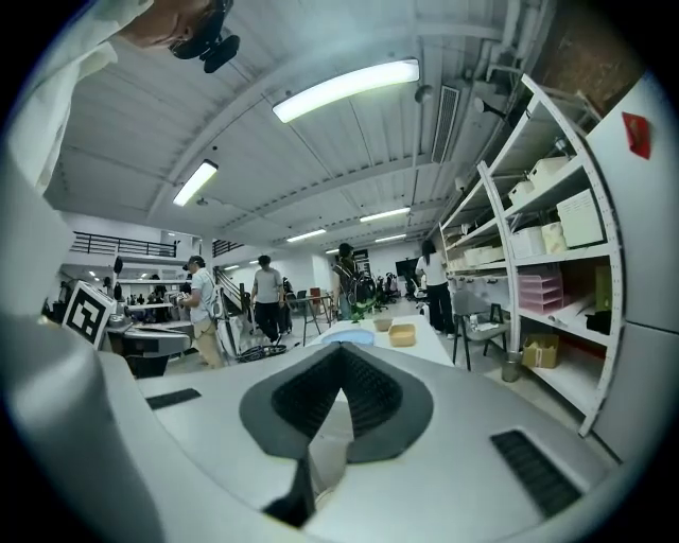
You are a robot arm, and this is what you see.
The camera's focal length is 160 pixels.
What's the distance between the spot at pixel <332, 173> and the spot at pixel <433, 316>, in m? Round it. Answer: around 3.09 m
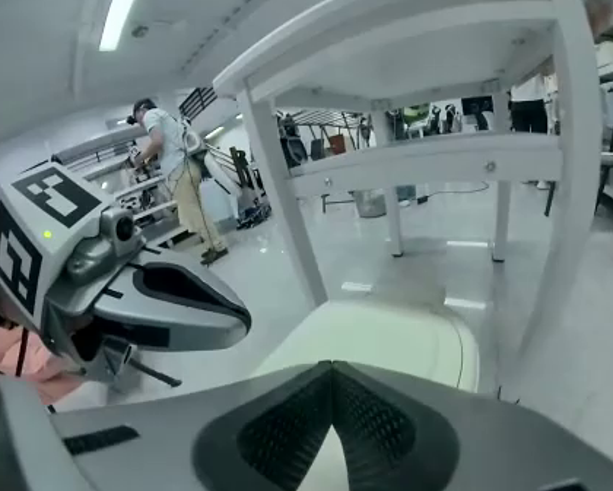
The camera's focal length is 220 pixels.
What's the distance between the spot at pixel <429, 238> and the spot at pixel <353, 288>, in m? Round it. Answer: around 0.61 m
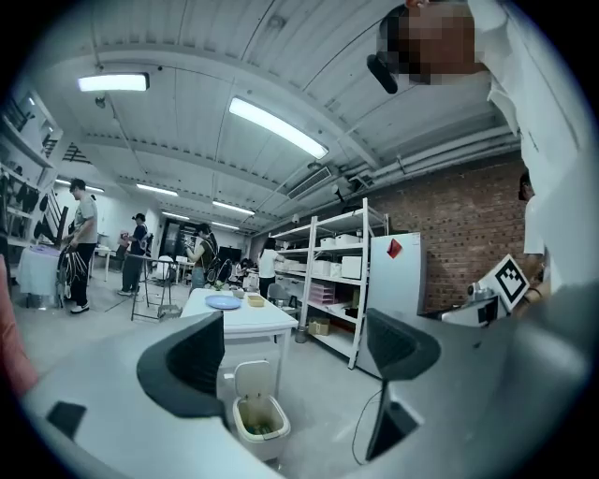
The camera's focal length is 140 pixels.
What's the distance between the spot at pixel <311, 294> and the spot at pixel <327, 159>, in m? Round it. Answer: around 2.28 m
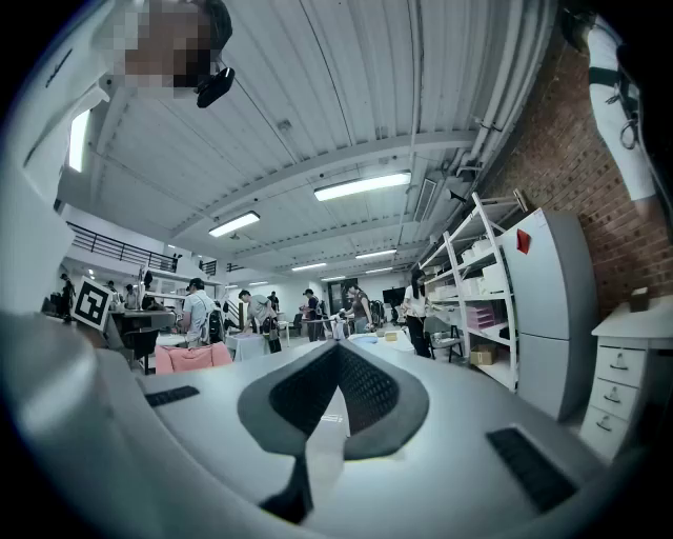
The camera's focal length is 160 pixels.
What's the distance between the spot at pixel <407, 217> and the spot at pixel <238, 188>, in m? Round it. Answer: around 3.36 m
